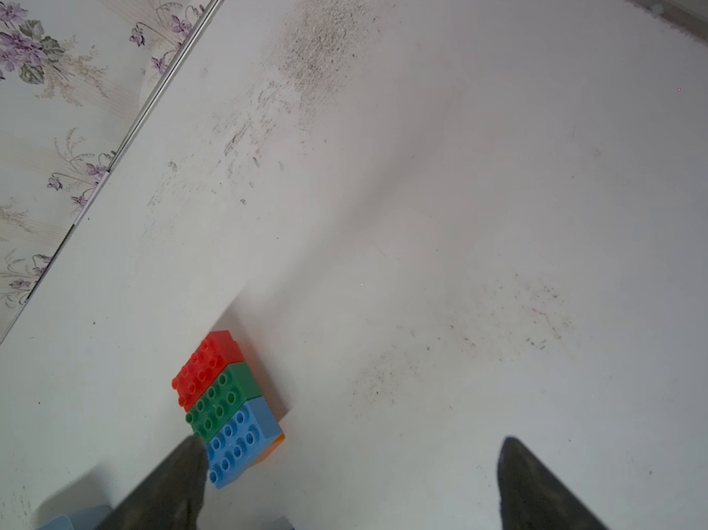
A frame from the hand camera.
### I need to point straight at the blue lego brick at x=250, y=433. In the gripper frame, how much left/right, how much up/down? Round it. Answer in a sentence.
Shift 0.07 metres left and 0.14 metres down.

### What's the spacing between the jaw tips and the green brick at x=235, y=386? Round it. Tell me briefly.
approx 0.21 metres

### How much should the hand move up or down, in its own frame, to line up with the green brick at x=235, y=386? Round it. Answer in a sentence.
The gripper should go 0.13 metres down.

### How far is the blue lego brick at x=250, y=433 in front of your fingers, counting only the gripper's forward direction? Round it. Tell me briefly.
About 0.12 metres.

